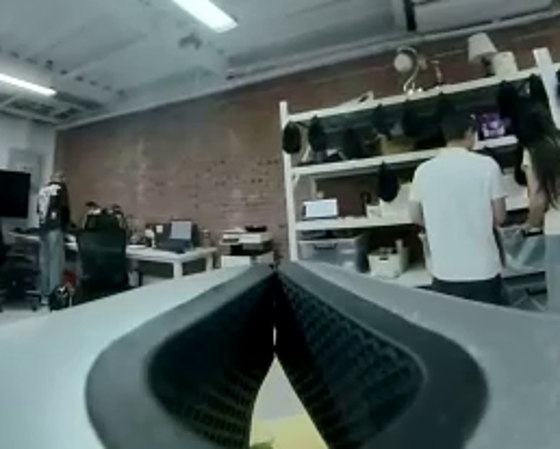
the spot at pixel (272, 137) camera depth (metres):
3.4
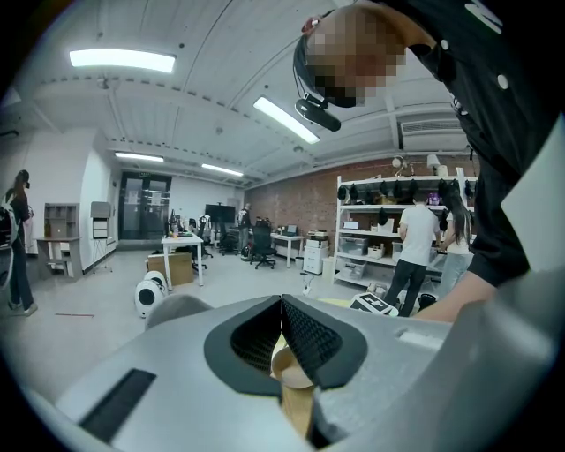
the spot at pixel (317, 173) camera depth (metres):
3.4
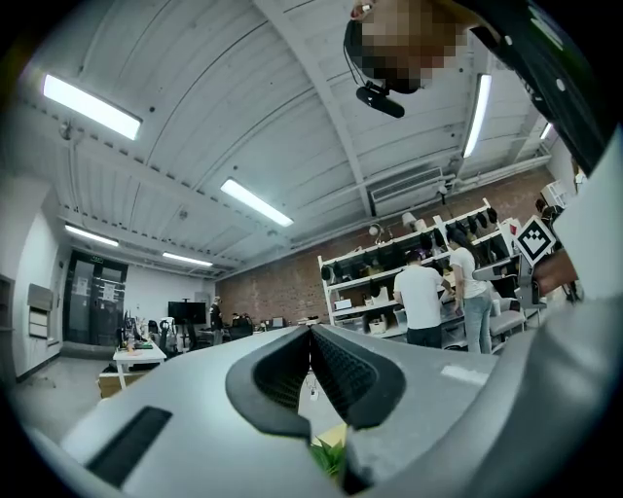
the spot at pixel (382, 230) camera depth (metres):
2.4
